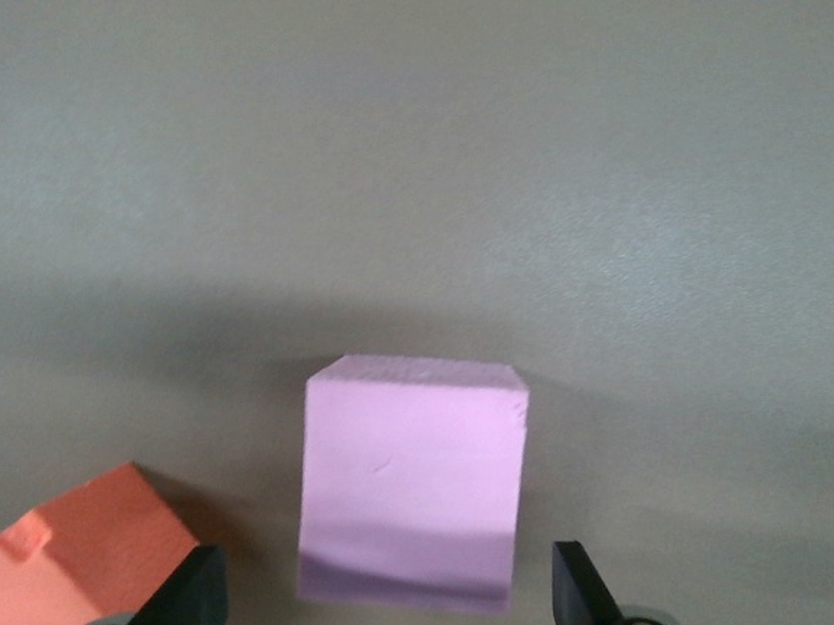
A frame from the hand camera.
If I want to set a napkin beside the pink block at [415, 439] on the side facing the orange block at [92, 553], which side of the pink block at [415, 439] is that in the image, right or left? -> left
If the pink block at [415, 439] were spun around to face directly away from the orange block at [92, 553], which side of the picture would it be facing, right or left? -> right
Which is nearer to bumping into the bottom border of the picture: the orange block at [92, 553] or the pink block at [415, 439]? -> the orange block
